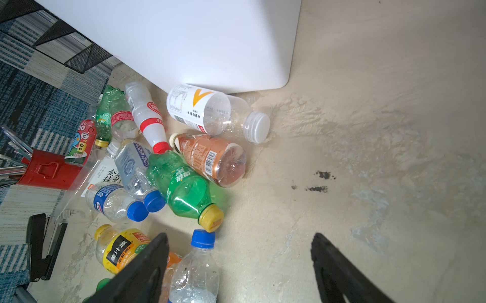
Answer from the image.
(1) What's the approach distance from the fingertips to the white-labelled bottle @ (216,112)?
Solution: 19.2 centimetres along the approach axis.
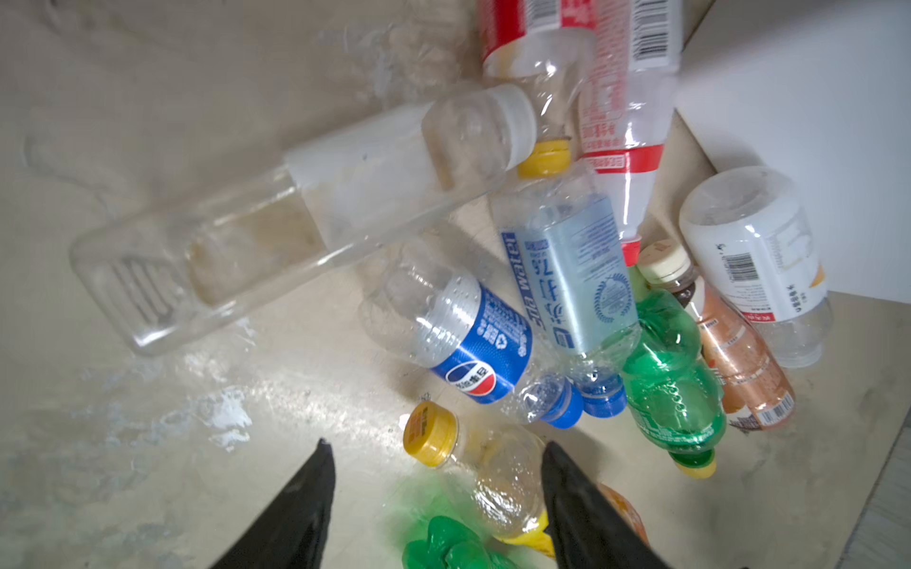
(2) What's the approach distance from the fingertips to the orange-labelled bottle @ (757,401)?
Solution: 11.4 centimetres along the approach axis.
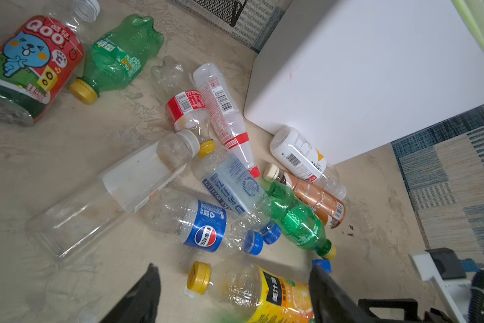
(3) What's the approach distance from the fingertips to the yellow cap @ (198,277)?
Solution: 8.7 centimetres along the approach axis.
